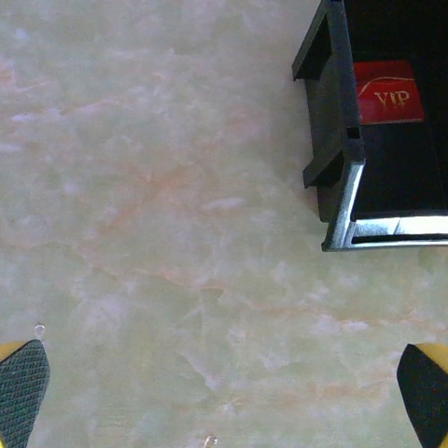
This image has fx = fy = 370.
Reading the camera's view from left to right, is the gripper reached after the red VIP card at pixel (387, 91)?
[A] no
[B] yes
-> [A]
After the wrist spins the camera 360 degrees about its viewing axis, where does the red VIP card at pixel (387, 91) appear, right or left?
[A] right
[B] left
-> [A]
